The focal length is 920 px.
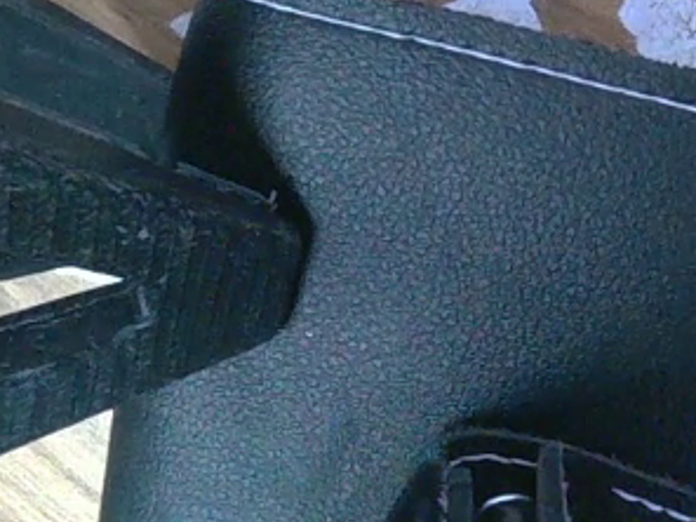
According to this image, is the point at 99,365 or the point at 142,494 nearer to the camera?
the point at 99,365

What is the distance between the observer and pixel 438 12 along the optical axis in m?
0.095

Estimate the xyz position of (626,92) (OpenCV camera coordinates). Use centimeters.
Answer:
(2.8, -1.7, 8.8)

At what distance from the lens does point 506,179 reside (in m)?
0.094

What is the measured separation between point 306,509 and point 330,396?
0.014 m

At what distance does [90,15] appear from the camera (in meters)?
0.127

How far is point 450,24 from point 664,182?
28 mm

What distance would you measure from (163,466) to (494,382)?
0.138ft

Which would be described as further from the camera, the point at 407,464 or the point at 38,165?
the point at 407,464

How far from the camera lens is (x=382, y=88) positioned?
0.318 feet

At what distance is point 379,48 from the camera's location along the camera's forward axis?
9.7 cm

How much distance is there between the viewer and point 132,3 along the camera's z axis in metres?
0.124

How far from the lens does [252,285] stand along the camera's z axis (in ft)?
0.326

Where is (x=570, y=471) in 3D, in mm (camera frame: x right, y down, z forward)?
(21, 20, 87)

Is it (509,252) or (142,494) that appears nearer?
(509,252)

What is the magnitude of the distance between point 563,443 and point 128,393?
0.044m

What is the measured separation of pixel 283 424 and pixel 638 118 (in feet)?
0.171

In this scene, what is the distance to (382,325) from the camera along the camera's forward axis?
10.1cm

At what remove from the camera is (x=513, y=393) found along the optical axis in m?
0.097

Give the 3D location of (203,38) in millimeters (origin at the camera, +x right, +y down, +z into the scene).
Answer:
(-16, -25, 103)
